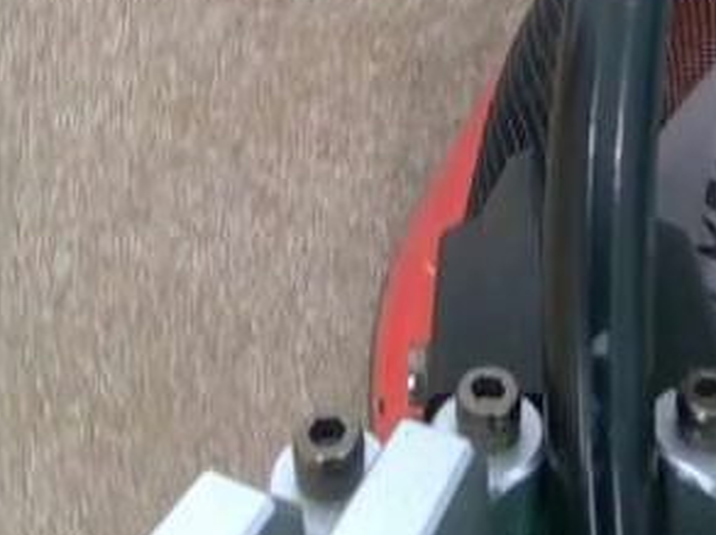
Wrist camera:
From this vantage point, how far off is the surface at (233, 30)? That's 39.8 cm.
i need the depth for the surface at (441, 86) Roughly 39.4 cm.
Tell me if the surface at (155, 318) is beyond 50 cm from the camera. Reply YES or NO. NO
What depth would a depth sensor at the camera report for the surface at (316, 255)? It's roughly 38.2 cm from the lens.
How far is the surface at (226, 228) from me, looking through this camera? Depth: 38.4 cm.
what depth is the surface at (292, 240) at Approximately 38.3 cm.
